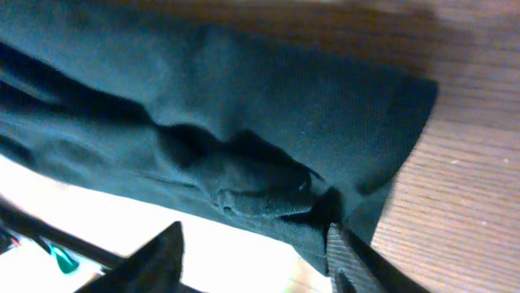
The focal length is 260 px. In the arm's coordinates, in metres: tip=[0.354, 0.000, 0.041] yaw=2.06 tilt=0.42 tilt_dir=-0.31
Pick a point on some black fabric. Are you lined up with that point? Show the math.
Black fabric: pixel (246, 130)
Going straight down, the gripper lands at: (264, 220)
Offset right in the image ≈ -0.013 m
Offset up in the image ≈ 0.029 m
Image right, in the arm's axes = (cos(yaw), sin(yaw)) = (cos(2.06), sin(2.06)) = (-0.470, 0.883)
Image up, in the arm's axes = (-sin(yaw), cos(yaw)) = (-0.883, -0.470)
Move = offset right * image right + offset up * image up = -0.013 * (-0.470, 0.883) + 0.029 * (-0.883, -0.470) = (-0.019, -0.025) m
Goal = tip + move = (0.354, 0.000) + (-0.019, -0.025) = (0.335, -0.025) m
Distance to move = sqrt((-0.019)^2 + (-0.025)^2) = 0.031 m
Lined up (within 0.02 m)? 0.031 >= 0.02, so no
